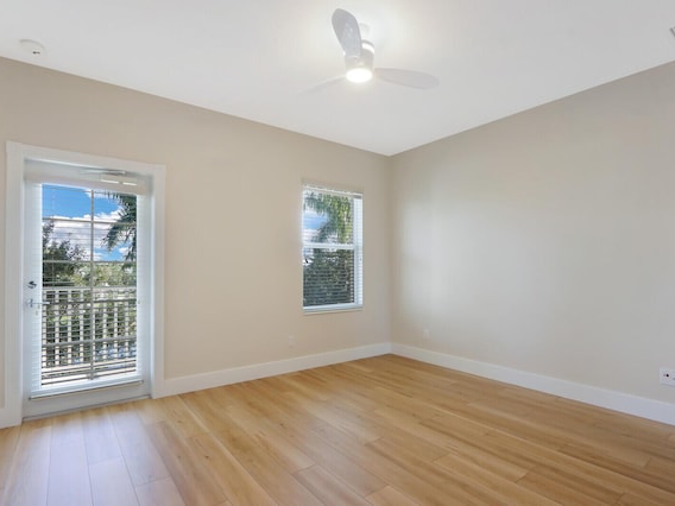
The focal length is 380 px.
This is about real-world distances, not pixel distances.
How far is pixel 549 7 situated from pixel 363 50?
109 centimetres

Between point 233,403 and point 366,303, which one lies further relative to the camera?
point 366,303

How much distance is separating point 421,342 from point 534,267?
168 cm

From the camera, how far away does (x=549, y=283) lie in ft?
11.2

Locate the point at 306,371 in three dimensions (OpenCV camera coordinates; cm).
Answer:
(-34, 130, 417)

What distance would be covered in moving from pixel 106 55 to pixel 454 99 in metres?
2.76

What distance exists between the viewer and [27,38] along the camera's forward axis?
8.37 ft

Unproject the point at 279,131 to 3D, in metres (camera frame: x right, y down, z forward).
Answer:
(-0.62, -1.32, 4.14)

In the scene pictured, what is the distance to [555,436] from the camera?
253cm

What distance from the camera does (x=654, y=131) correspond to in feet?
9.21

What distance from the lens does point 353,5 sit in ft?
7.04

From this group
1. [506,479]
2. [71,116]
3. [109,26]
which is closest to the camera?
[506,479]

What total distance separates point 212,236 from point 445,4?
8.83ft

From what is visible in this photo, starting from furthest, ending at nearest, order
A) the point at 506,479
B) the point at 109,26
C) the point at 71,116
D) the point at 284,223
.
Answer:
1. the point at 284,223
2. the point at 71,116
3. the point at 109,26
4. the point at 506,479

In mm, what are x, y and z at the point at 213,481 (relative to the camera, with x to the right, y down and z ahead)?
(-670, 1236, 2062)

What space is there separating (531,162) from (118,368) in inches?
164

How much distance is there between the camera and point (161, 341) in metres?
3.36

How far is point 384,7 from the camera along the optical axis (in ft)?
7.13

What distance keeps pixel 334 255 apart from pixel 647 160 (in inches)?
123

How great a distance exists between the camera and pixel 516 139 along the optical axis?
3.68m

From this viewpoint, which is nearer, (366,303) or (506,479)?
(506,479)

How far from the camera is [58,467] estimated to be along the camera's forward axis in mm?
2224

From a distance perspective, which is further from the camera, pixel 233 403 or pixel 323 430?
pixel 233 403
